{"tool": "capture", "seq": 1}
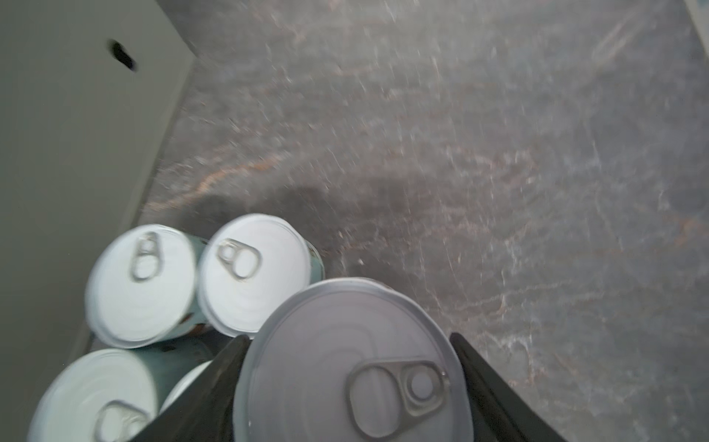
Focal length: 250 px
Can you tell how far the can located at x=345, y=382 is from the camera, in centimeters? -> 7.8 cm
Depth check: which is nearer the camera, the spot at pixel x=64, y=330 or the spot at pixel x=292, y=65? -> the spot at pixel x=64, y=330
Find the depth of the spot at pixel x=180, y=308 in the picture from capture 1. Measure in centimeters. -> 16.0 cm
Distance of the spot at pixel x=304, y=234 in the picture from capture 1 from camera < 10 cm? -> no
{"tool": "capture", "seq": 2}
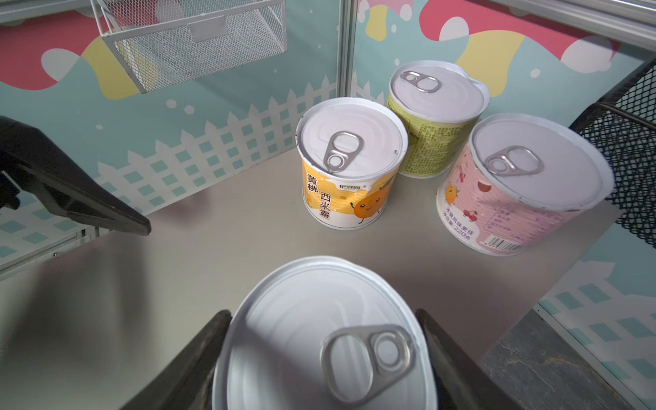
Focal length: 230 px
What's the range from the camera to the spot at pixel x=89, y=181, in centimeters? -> 14.0 cm
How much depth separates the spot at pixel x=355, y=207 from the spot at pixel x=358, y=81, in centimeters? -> 53.7 cm
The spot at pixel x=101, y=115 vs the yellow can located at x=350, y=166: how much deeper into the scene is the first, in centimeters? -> 31.6 cm
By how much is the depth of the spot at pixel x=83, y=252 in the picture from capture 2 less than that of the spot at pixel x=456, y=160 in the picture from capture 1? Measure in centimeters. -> 6.8 cm
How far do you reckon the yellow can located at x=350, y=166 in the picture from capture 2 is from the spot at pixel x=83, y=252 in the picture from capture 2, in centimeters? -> 21.1 cm
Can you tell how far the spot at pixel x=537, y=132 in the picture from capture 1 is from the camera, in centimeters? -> 24.8 cm
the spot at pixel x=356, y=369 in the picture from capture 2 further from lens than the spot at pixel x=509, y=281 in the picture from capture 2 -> no
